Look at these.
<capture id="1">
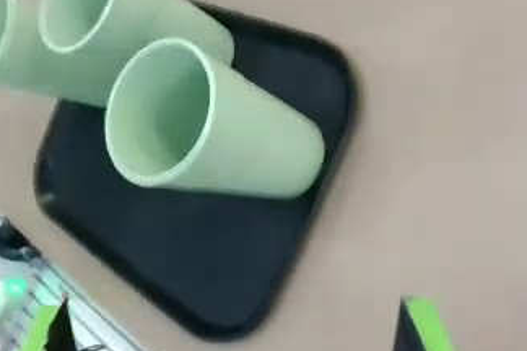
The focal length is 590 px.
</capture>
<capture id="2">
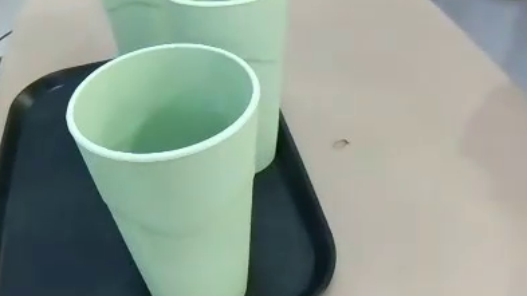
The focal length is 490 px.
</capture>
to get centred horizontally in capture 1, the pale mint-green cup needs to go right.
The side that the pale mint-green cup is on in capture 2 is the left.
